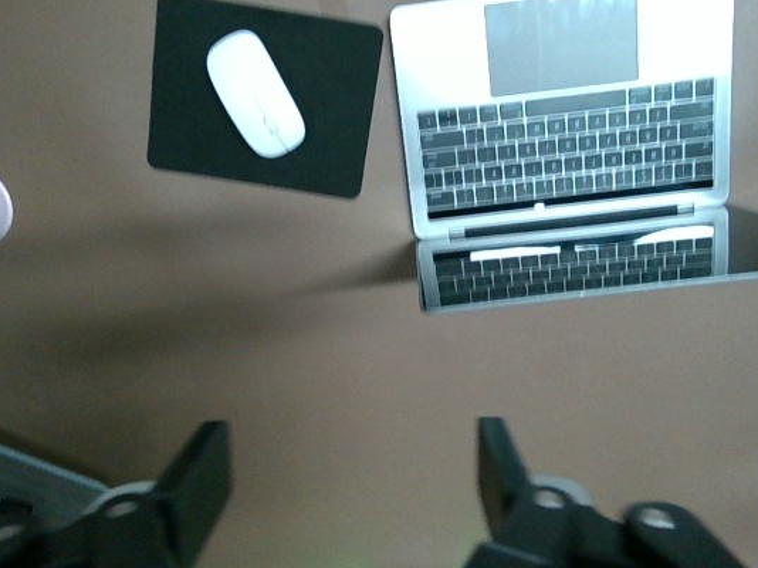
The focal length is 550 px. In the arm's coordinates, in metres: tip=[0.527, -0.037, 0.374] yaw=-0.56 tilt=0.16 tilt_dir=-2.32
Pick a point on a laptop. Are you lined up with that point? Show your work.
Laptop: pixel (567, 100)
Going straight down, the gripper lands at: (389, 202)
Error right in the image ~ 0.164 m
Error up in the image ~ 0.094 m
Image right, in the arm's axes = (cos(yaw), sin(yaw)) = (cos(-0.56), sin(-0.56)) = (0.847, -0.531)
Image up, in the arm's axes = (-sin(yaw), cos(yaw)) = (0.531, 0.847)
Move = error right * image right + error up * image up = 0.164 * (0.847, -0.531) + 0.094 * (0.531, 0.847) = (0.189, -0.007) m
Target = tip + move = (0.527, -0.037) + (0.189, -0.007) = (0.716, -0.044) m
Distance to move = sqrt(0.189**2 + (-0.007)**2) = 0.189 m
Lined up (within 0.02 m)? 0.189 >= 0.02, so no
